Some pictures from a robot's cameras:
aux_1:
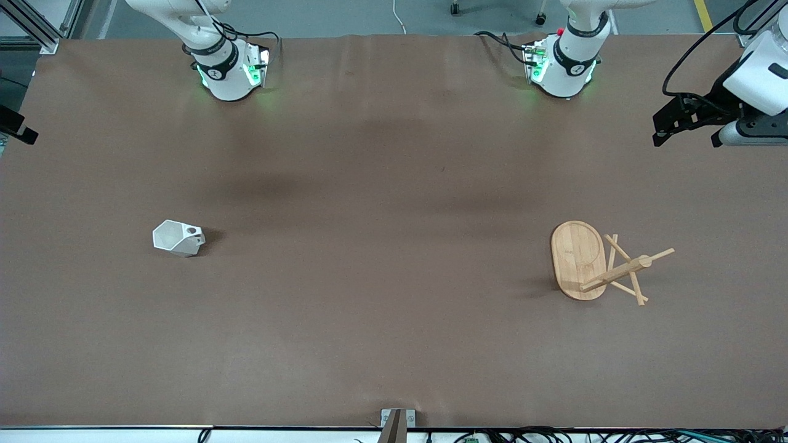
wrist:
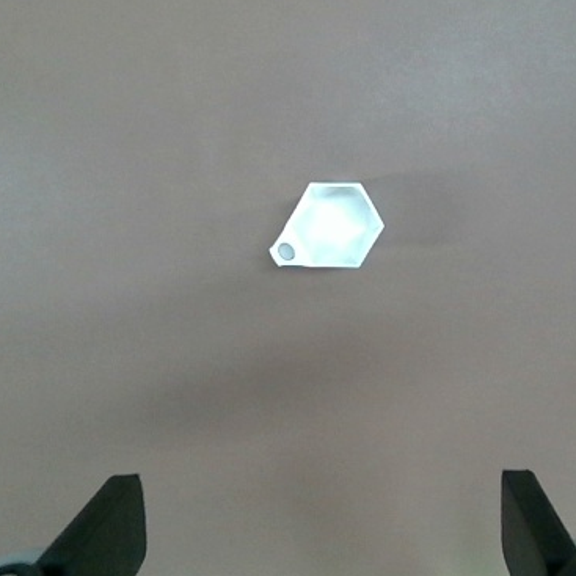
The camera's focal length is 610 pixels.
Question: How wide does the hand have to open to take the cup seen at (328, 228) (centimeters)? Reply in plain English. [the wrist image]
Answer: To fit around the cup seen at (328, 228), the fingers should spread 10.6 cm.

